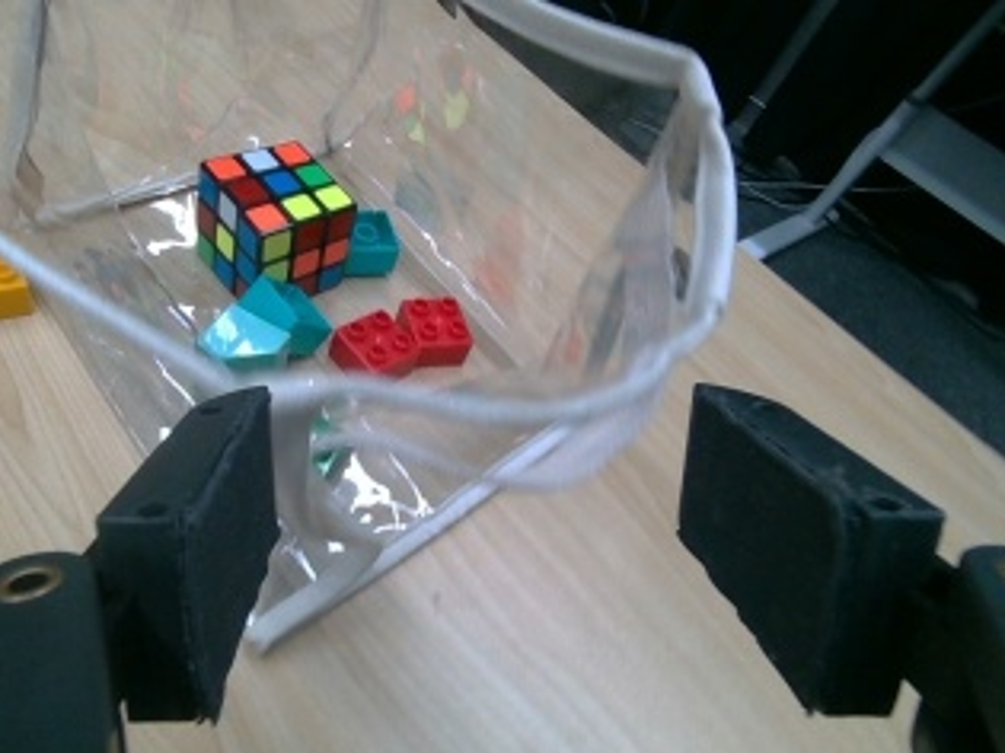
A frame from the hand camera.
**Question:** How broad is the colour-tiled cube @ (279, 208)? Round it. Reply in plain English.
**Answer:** To grasp the colour-tiled cube @ (279, 208), the gripper must open about 0.08 meters.

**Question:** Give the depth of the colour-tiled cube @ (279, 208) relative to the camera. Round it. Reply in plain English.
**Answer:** Seen from the camera, the colour-tiled cube @ (279, 208) lies at a depth of 0.32 meters.

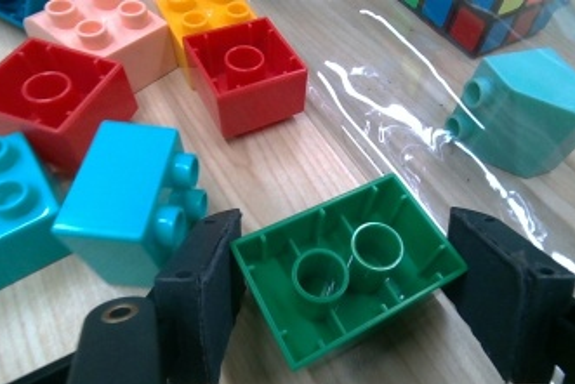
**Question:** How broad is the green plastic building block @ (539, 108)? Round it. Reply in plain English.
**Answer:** To grasp the green plastic building block @ (539, 108), the gripper must open about 0.04 meters.

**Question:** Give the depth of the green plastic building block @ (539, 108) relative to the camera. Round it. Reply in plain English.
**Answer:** Seen from the camera, the green plastic building block @ (539, 108) lies at a depth of 0.11 meters.

